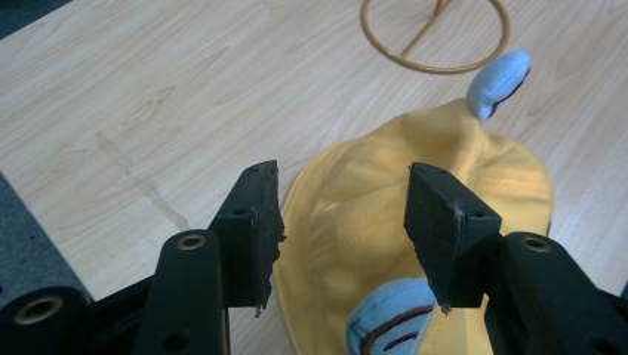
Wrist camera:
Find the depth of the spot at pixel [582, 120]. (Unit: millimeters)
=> 299 mm.
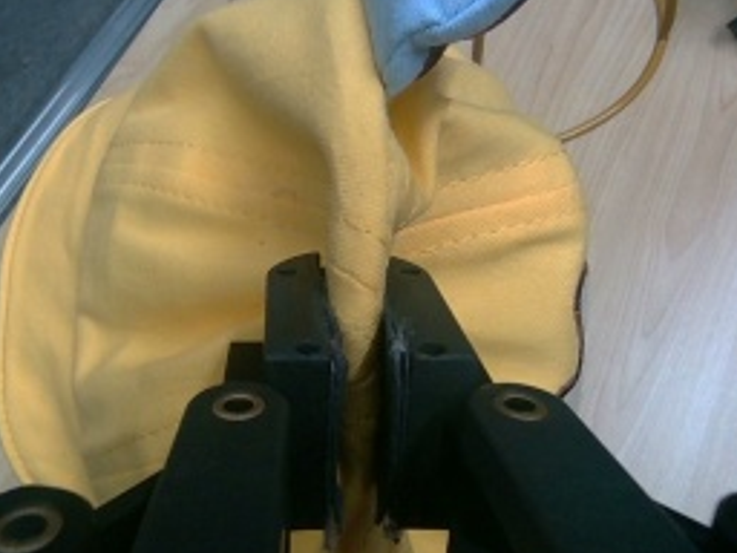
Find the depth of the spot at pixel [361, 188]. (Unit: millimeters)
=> 95 mm.
